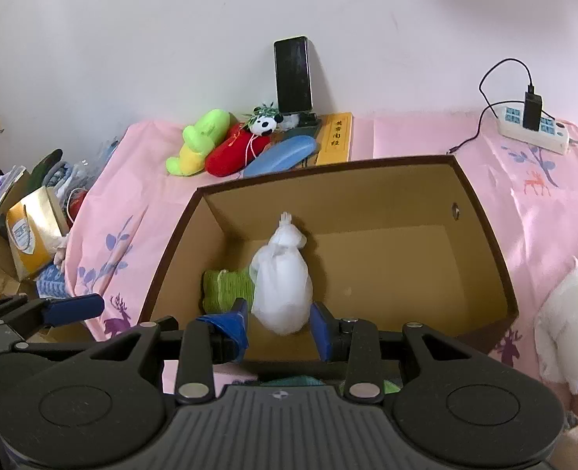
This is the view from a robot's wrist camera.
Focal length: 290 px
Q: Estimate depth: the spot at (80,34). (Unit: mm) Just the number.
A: 537
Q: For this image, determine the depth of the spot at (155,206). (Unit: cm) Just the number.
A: 58.6
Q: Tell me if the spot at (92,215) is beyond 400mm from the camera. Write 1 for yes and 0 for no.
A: 1
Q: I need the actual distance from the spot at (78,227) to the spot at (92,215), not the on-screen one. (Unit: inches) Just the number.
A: 1.9
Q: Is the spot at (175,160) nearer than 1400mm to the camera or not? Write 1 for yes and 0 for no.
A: 1
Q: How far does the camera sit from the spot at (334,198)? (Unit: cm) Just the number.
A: 36.0
